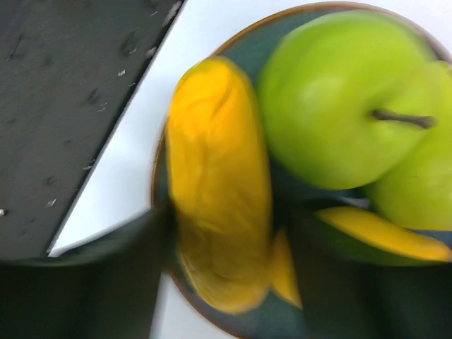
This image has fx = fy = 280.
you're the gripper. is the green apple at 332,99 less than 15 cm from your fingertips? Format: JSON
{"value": true}
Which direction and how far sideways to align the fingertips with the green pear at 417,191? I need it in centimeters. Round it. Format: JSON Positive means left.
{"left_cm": -9}
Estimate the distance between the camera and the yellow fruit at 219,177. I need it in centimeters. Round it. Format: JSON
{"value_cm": 12}
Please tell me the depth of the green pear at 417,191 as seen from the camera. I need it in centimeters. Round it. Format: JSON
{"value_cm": 13}
